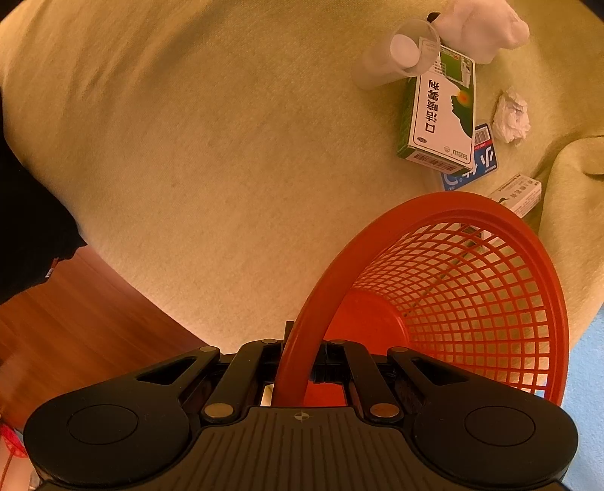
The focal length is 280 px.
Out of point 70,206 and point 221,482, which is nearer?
point 221,482

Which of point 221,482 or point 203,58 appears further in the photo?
point 203,58

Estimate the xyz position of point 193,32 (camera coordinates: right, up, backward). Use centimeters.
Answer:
(-7.5, 18.7, -16.9)

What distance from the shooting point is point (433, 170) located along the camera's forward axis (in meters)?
0.244

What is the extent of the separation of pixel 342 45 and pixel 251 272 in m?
0.221

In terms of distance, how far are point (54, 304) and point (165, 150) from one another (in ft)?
3.556

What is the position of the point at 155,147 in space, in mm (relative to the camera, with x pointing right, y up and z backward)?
(-104, 92, -201)

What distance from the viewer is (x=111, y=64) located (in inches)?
6.51

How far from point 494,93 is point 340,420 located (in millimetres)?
379

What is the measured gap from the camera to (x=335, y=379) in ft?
0.293

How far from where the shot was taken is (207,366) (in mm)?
78

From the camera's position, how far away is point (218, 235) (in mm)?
233

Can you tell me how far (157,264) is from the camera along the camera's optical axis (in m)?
0.235

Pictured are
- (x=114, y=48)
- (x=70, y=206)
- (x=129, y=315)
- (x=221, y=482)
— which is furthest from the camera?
(x=129, y=315)

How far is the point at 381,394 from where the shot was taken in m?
0.061

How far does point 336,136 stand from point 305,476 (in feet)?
0.773

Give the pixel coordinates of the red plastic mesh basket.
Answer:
(472, 287)

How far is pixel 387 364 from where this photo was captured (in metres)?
0.084
